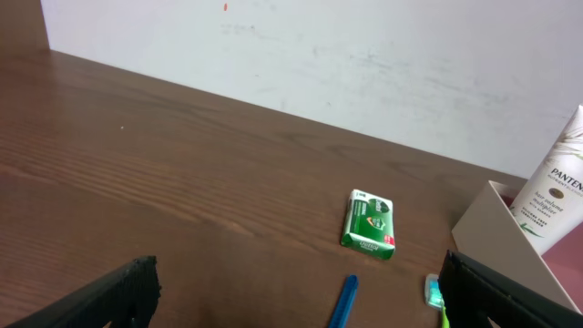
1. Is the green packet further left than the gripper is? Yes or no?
no
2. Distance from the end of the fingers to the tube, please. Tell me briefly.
That's about 32.4 cm.
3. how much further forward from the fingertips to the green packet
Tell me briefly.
That'd be 19.3 cm.
